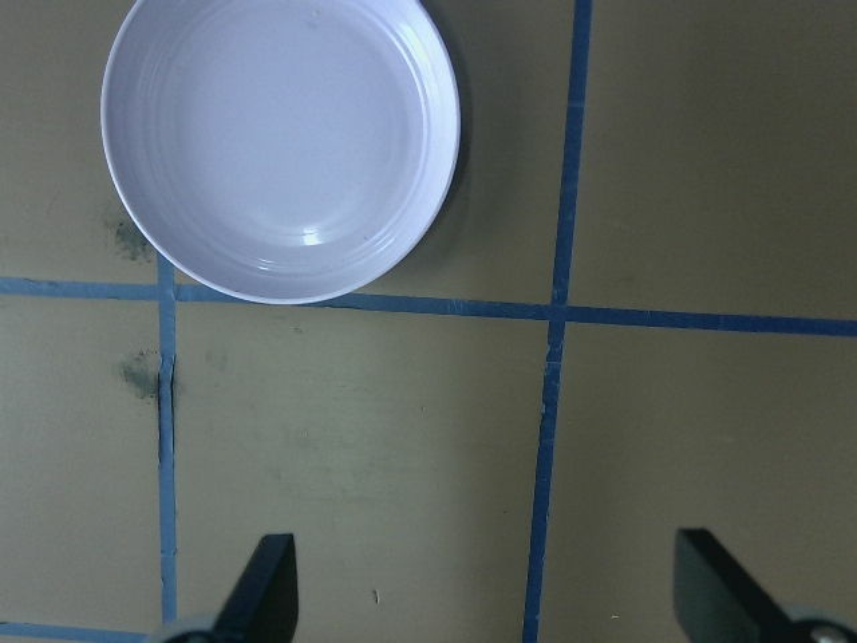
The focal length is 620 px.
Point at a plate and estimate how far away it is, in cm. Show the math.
Location: (281, 133)
Endpoints: (105, 151), (457, 151)
Size in the image = 457 - 105 = 352 px
True size: about 19.7 cm
Depth = focal length * true size / size in the image = 620 * 19.7 / 352 = 34.7 cm
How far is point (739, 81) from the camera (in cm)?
35.2
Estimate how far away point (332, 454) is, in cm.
39.5
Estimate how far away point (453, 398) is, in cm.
38.7
